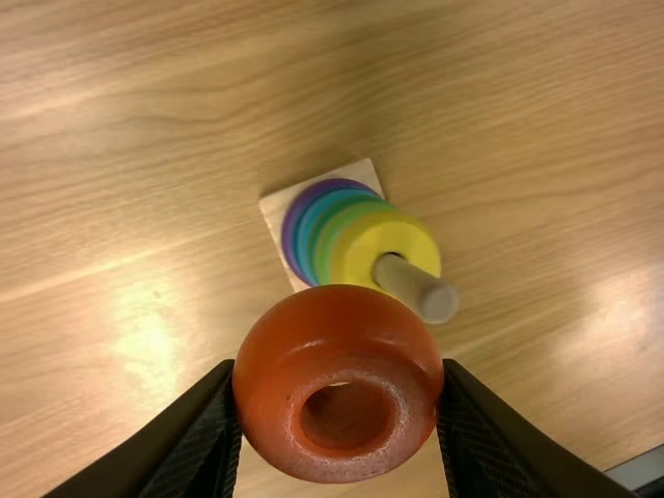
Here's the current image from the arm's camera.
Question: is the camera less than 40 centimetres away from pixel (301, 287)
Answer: Yes.

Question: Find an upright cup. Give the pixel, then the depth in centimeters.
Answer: This photo doesn't show any upright cup.

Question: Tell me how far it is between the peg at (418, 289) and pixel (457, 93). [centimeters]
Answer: Approximately 23 centimetres.

